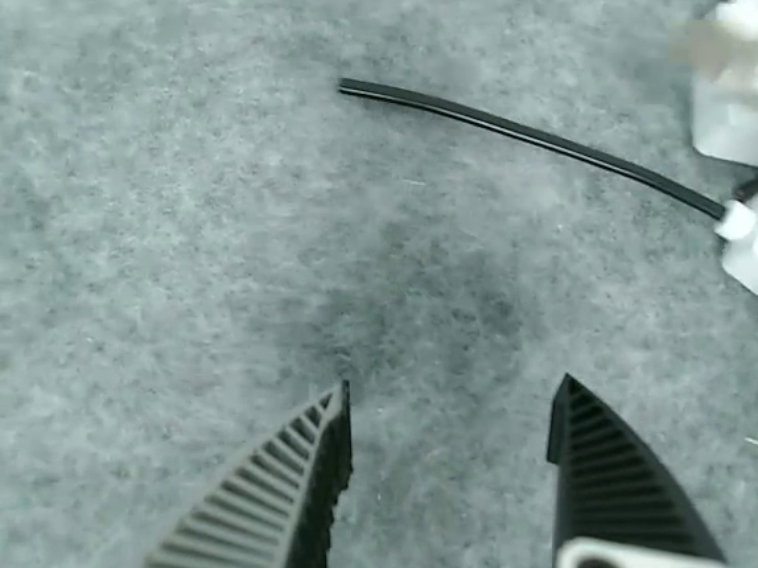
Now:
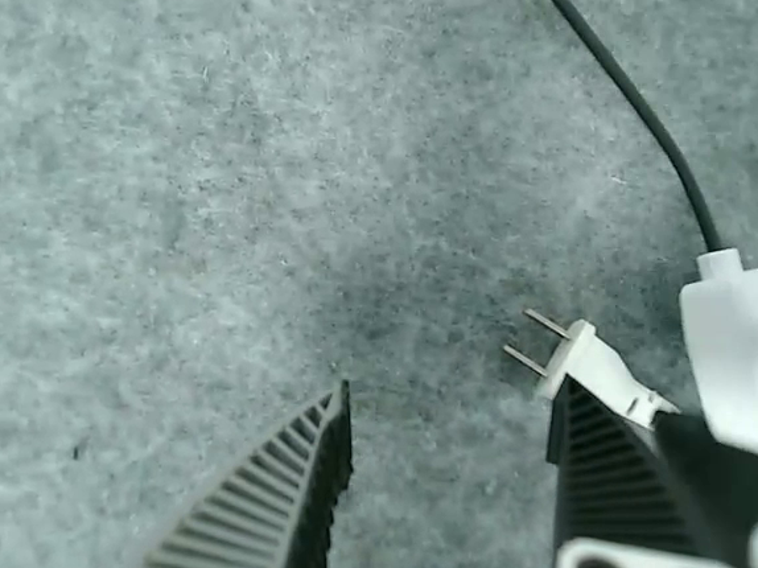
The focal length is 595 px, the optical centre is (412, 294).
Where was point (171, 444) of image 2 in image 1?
[4, 552]
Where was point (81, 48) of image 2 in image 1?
out of view
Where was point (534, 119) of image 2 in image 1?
[322, 143]
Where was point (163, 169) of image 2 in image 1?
out of view
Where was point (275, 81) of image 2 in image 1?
[48, 164]
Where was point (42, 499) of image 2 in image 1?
out of view
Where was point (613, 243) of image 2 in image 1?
[428, 244]
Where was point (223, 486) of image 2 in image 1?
on the gripper
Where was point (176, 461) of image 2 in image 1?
out of view
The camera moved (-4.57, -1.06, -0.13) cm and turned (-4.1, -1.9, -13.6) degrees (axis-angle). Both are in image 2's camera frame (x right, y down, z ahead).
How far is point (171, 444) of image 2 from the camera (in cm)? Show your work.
Same point in image 1: (4, 552)
Lens distortion: small
Corrected for the turn = (4, 552) rotated by (4.1, 1.9, 13.6) degrees = (-1, 403)
Disparity in x = -1 - 171 = -172 px
Pixels from centre = -1 - 412 = -413 px
Depth = (focal length * move right - pixels from centre * move ahead) / disparity = (595 * (-4.57) - (-413) * (-0.13)) / (-172) = (-2719.15 - 53.69) / (-172) = -2772.84 / (-172) = 16.1 cm
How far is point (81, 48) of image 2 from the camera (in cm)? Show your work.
Same point in image 1: out of view, so can't triangulate
Estimated depth: about 16.2 cm
